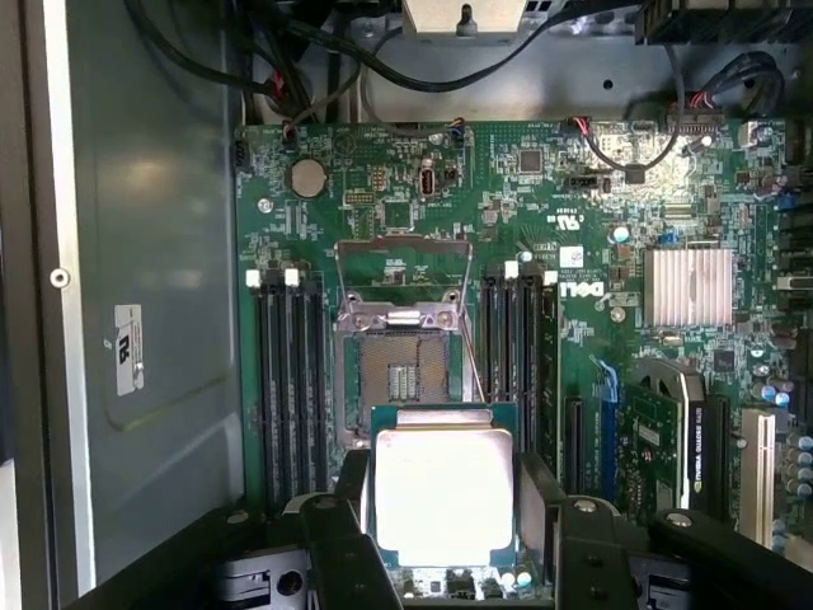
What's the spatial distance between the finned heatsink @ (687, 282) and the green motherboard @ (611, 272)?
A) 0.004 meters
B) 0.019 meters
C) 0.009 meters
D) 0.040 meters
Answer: D) 0.040 meters
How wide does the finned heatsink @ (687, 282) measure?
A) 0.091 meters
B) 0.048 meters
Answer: B) 0.048 meters
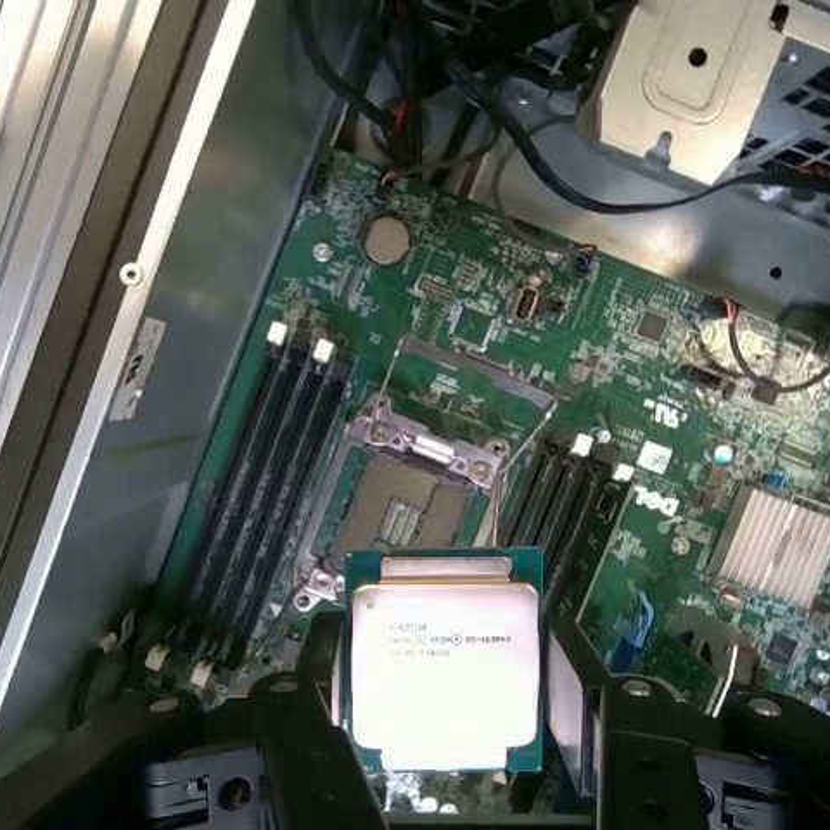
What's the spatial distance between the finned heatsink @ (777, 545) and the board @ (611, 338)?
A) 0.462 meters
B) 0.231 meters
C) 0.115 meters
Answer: C) 0.115 meters
